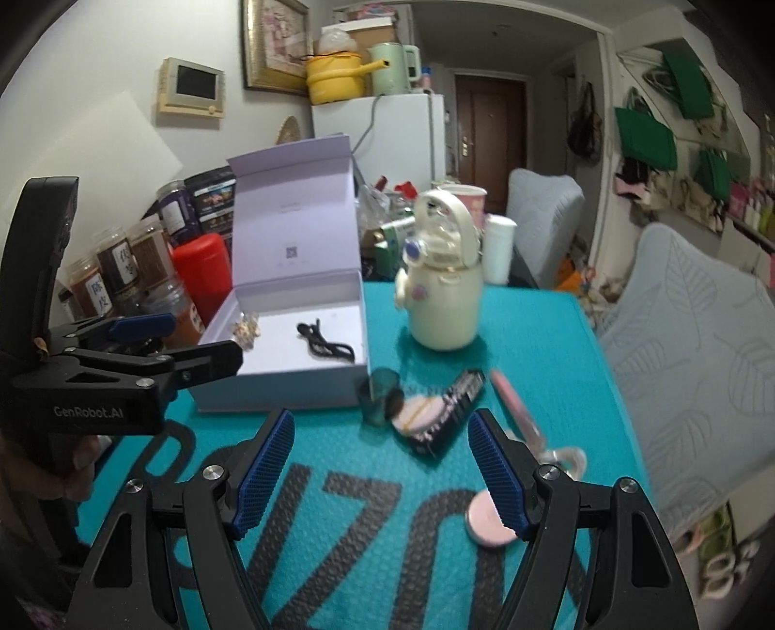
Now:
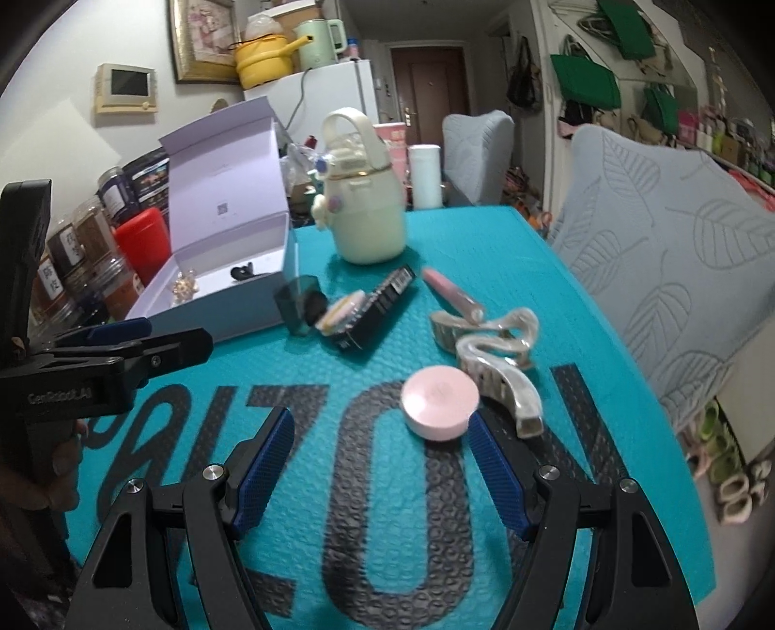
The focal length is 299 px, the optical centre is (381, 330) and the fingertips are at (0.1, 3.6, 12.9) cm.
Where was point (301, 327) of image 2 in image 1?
[375, 415]
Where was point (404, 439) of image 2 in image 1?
[462, 542]
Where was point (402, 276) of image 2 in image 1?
[475, 383]
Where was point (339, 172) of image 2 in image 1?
[430, 263]
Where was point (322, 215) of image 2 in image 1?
[403, 298]
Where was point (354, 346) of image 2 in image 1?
[429, 453]
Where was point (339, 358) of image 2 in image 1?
[412, 457]
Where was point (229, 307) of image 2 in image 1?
[306, 383]
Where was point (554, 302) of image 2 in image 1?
[599, 421]
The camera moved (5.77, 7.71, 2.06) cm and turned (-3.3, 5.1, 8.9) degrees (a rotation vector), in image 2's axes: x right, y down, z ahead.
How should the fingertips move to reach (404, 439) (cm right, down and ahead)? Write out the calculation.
Same point in image 1: (462, 542)
Lens distortion: too large to triangulate
Estimated depth: about 18.4 cm
Right of the camera: about 1.5 cm
Down from the camera: about 7.0 cm
Offset = (right, down, depth) - fingertips = (1.5, 7.0, 18.4) - (0.1, 3.6, 12.9) = (1.4, 3.4, 5.5) cm
Between the fingers? no
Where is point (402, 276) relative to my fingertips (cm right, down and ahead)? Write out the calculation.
Same point in image 1: (475, 383)
Lens distortion: small
With the camera's turn undone = (475, 383) rotated by (3.3, -5.1, -8.9) degrees = (451, 352)
Shift in y = 352 - 276 = 76 px
Pixels from centre = 352 - 330 = 22 px
Depth = (focal length * move down - pixels from centre * move ahead) / shift = (299 * 7.71 - 22 * 2.06) / 76 = (2305.29 - 45.32) / 76 = 2259.97 / 76 = 29.7 cm
Right of the camera = (x - centre x) * depth / focal length = (402 - 381) * 29.7 / 299 = 2.1 cm
Down from the camera = (y - centre y) * depth / focal length = (276 - 330) * 29.7 / 299 = -5.4 cm
Offset = (right, down, depth) - fingertips = (2.1, -5.4, 29.7) - (0.1, 3.6, 12.9) = (2.0, -9.0, 16.8) cm
Between the fingers? no
